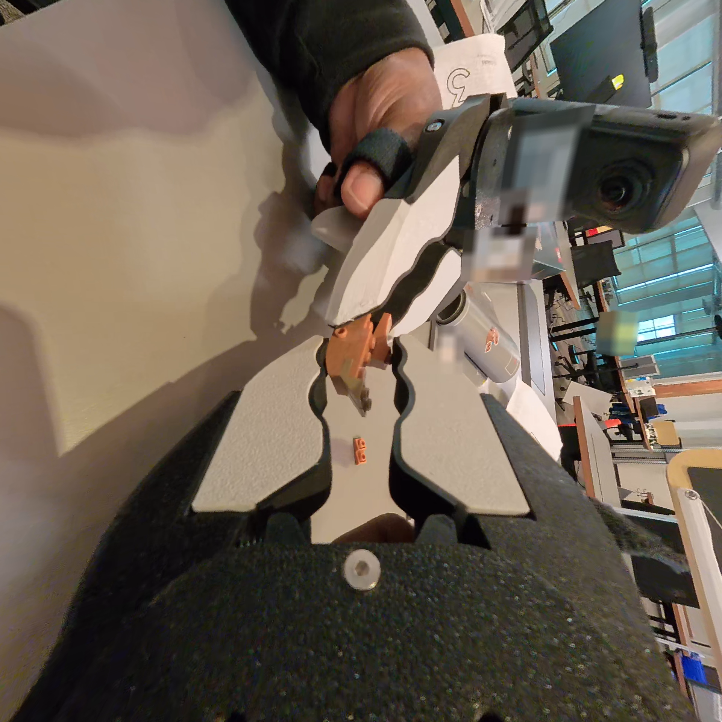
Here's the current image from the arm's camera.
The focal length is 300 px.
what is distance of the spot at (x=625, y=432) to the camera
Report lengths in metres. Roughly is fine. Answer in a sentence.
Answer: By my estimate, the spot at (x=625, y=432) is 4.71 m from the camera.
The spot at (x=708, y=85) vs the spot at (x=156, y=490), which is nearer the lens? Answer in a sentence.
Answer: Between the spot at (x=708, y=85) and the spot at (x=156, y=490), the lens is nearest to the spot at (x=156, y=490).
The spot at (x=20, y=537) is how far from the camera in metres? Roughly is fine. Answer in a sentence.
Answer: The spot at (x=20, y=537) has a depth from the camera of 0.09 m.
Measure the straight-line distance from the spot at (x=625, y=432) to the spot at (x=387, y=191). Report lengths in metres. Roughly is fine. Answer in a sentence.
Answer: Measured point to point, the spot at (x=625, y=432) and the spot at (x=387, y=191) are 6.26 m apart.
Tell me how far into the scene the spot at (x=387, y=191) sits, measured from the camera. Report lengths in metres. Roughly is fine. Answer in a sentence.
Answer: By my estimate, the spot at (x=387, y=191) is 0.14 m from the camera.
Checking: how far is the spot at (x=627, y=559) from my camera right now in metres? Roughly is fine. Answer in a sentence.
Answer: The z-distance from the camera to the spot at (x=627, y=559) is 1.63 m.
Work out how far the spot at (x=77, y=492) is from the camera's viewpoint. Report lengths in metres. Roughly is fine. Answer in a sentence.
Answer: From the lens, the spot at (x=77, y=492) is about 0.11 m away.
